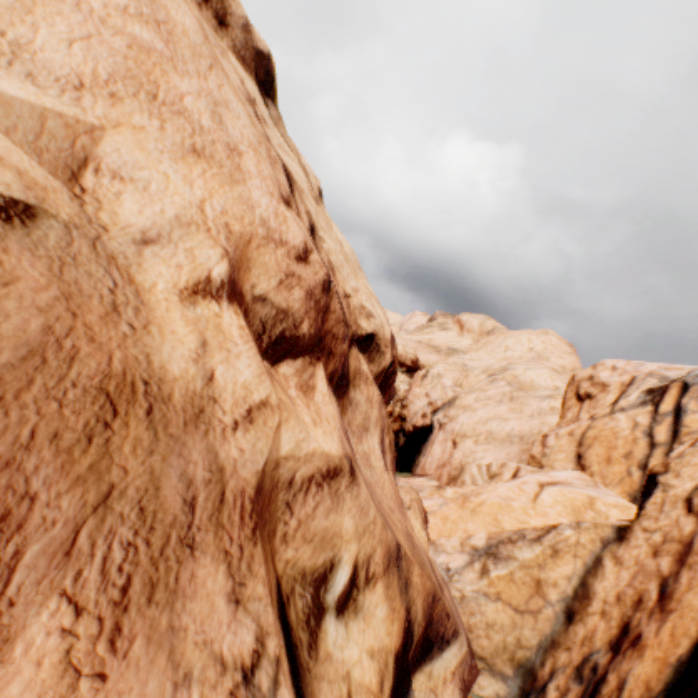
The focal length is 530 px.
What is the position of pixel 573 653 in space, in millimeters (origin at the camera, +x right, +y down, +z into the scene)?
(5761, 7775, 13592)

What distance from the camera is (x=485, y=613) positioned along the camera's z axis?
52.5ft

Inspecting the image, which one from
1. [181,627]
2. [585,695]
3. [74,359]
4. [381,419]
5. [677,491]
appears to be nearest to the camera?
[74,359]

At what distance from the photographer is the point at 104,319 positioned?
2971mm

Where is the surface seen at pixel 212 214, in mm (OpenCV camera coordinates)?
(-1128, -1126, 4498)

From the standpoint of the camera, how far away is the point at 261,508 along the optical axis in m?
3.85

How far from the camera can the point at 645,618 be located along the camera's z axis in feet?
38.7

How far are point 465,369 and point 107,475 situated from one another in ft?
133

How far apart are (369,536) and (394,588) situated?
0.77m

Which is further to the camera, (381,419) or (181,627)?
(381,419)

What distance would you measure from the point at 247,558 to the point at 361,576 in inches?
69.7

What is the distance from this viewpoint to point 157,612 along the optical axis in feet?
8.85

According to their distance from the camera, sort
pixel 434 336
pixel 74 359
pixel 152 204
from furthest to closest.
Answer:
pixel 434 336, pixel 152 204, pixel 74 359

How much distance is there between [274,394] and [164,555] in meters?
1.68

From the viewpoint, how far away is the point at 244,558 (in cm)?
341

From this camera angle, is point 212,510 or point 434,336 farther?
point 434,336

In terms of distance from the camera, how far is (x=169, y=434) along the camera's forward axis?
3106mm

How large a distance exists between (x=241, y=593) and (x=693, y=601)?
11.0 meters

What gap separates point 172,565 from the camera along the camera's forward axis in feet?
9.39

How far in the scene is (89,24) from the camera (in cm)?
407

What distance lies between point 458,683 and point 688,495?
10.8 metres

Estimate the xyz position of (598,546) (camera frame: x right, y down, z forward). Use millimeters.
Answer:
(7348, 5797, 15495)
